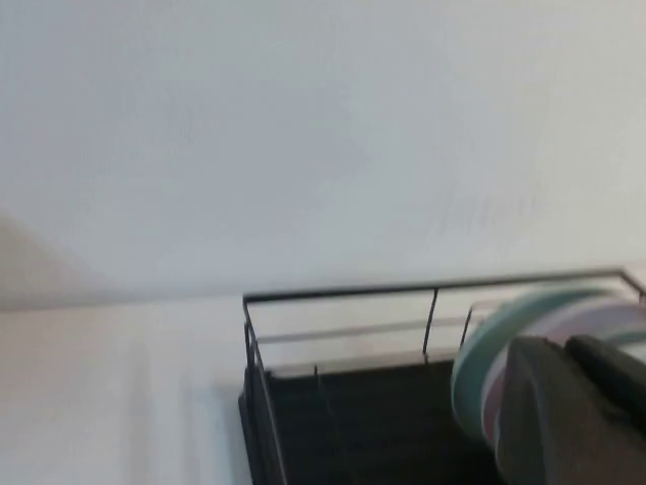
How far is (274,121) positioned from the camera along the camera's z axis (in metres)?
0.56

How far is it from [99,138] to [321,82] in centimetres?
19.9

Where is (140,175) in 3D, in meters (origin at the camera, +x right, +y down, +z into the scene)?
(-0.165, -0.061, 0.562)

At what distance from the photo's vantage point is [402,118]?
1.934 ft

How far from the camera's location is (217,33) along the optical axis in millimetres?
511

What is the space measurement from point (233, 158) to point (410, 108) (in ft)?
0.56

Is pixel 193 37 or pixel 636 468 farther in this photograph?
pixel 193 37

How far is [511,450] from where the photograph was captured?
0.11 m

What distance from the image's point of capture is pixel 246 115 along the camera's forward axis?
554 millimetres

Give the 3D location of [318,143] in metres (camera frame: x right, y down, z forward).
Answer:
(-0.004, -0.093, 0.584)

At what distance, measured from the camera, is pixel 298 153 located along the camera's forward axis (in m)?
0.58

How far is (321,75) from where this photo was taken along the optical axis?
0.55 meters

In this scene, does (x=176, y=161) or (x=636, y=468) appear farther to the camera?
(x=176, y=161)

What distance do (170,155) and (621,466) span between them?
52.4 centimetres

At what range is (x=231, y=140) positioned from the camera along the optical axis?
563 millimetres

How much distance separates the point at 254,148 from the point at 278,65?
0.259 feet

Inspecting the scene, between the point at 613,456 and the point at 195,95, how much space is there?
0.50 metres

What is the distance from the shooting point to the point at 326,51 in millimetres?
539

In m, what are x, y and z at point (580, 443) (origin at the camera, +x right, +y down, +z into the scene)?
(0.033, 0.026, 0.081)

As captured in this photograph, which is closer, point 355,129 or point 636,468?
point 636,468
